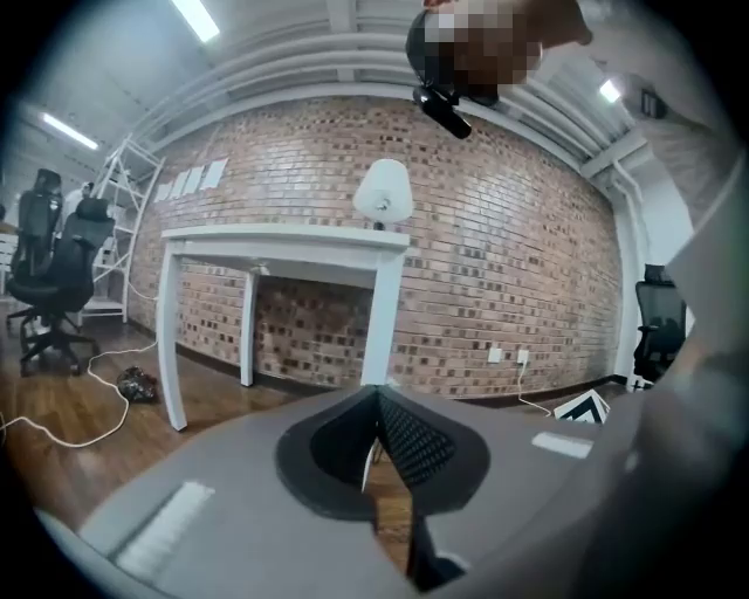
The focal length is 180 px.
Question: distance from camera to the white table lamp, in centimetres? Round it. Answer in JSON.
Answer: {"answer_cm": 55}

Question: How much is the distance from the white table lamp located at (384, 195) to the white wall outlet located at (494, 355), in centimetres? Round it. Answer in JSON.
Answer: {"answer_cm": 110}

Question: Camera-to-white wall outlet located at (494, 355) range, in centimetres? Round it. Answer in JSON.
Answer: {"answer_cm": 97}

